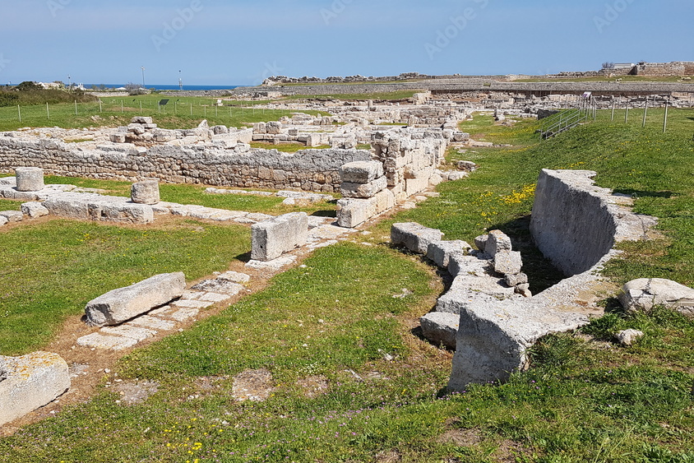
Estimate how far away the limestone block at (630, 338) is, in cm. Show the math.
Endpoints: (614, 335), (643, 335)
Actual size ≈ 28.2 cm
Apparent size = 643 - 614 = 29 px
Focal length ≈ 550 px
Depth = focal length · actual size / apparent size = 550 · 28.2 / 29 = 534.8 cm
